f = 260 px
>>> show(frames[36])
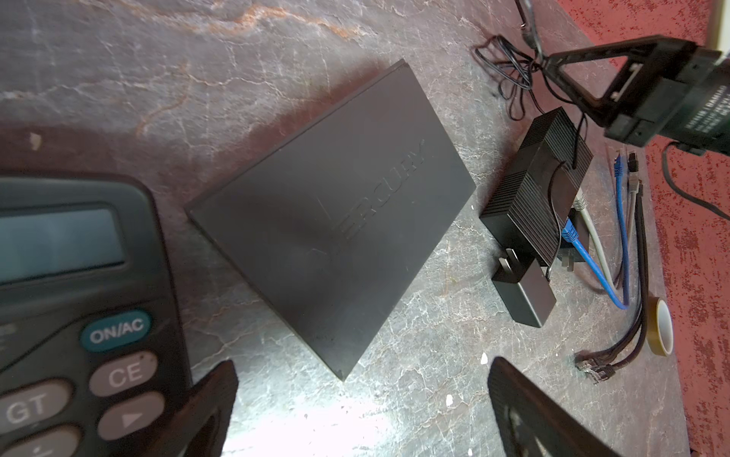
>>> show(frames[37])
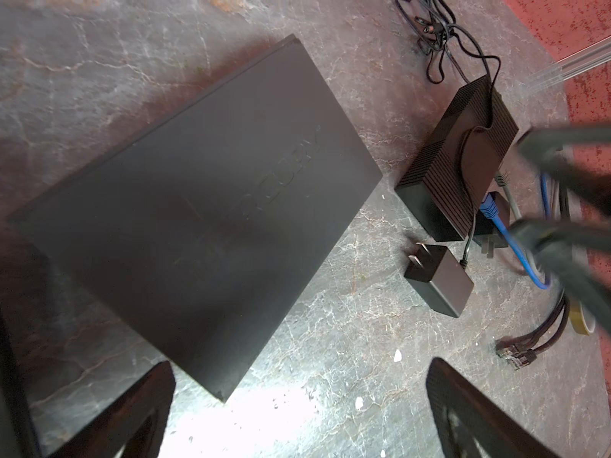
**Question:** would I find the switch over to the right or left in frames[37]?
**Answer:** left

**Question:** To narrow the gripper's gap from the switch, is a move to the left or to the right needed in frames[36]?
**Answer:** right

